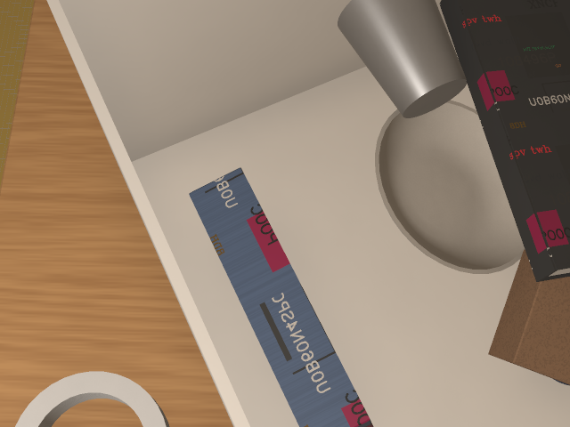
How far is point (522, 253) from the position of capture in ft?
1.607

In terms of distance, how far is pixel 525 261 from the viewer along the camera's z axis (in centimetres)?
48.1

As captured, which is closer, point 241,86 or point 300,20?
point 300,20

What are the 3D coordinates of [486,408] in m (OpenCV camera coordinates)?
(0.141, 0.137, 0.514)

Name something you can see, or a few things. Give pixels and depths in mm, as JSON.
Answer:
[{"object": "bowl", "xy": [447, 189], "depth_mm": 513}]

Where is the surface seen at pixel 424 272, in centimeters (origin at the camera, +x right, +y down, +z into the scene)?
(10.5, 4.5, 55.3)

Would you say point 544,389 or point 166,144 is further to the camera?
point 166,144

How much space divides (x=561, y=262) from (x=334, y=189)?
213 mm

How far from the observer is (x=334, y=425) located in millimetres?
415

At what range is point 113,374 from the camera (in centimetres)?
50.0

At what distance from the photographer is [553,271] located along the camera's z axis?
1.333ft

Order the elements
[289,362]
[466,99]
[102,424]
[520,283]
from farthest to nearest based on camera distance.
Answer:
1. [466,99]
2. [102,424]
3. [520,283]
4. [289,362]

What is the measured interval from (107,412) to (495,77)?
13.46 inches

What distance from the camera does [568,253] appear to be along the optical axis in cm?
40.9

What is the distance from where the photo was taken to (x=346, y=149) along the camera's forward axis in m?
0.595

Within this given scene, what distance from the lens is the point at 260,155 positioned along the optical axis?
592 mm

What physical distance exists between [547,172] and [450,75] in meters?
0.085

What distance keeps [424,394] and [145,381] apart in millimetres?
197
